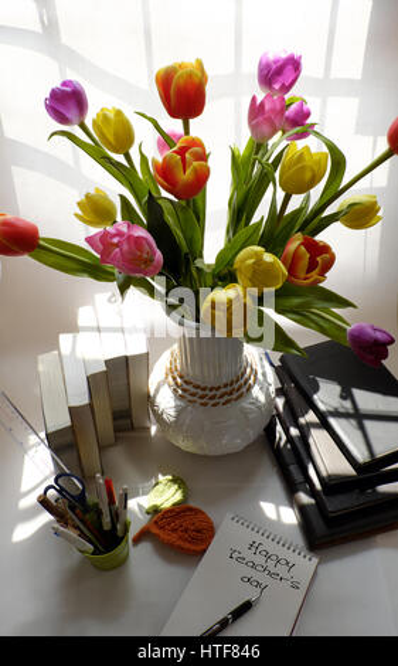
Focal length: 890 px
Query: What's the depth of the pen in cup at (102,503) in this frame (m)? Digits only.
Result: 1.152
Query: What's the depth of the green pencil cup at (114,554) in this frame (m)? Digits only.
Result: 1.197
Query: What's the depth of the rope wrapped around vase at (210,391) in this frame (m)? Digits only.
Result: 1.263
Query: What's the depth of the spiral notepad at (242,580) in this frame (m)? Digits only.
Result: 1.192
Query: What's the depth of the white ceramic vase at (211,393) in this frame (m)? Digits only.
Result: 1.262
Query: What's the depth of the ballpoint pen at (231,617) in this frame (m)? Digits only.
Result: 1.148
